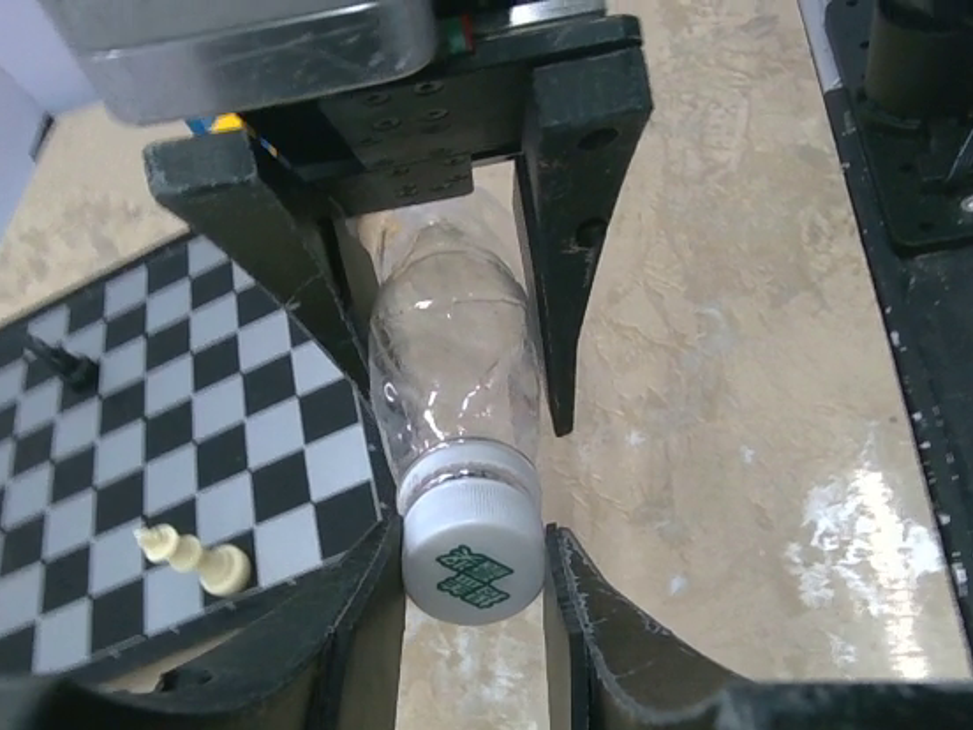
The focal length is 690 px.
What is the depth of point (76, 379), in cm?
46.3
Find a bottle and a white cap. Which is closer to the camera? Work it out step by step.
Bottle: pixel (452, 348), depth ≈ 16.6 cm
White cap: pixel (475, 554), depth ≈ 13.1 cm
Compare the depths: 13.1 < 16.6
Closer: white cap
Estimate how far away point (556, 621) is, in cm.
10.6
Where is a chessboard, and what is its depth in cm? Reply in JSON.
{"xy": [221, 427], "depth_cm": 40.7}
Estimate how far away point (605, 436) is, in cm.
35.2
